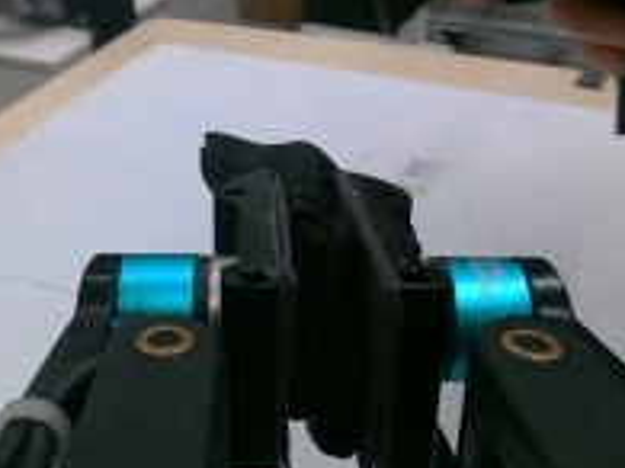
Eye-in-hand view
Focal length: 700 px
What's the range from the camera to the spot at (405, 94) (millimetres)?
562

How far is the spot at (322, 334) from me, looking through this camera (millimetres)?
95

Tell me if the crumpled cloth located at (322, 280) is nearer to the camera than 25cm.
Yes.

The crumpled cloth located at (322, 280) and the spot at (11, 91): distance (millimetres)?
2134

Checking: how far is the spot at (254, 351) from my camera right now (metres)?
0.081

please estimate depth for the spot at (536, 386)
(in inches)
2.6

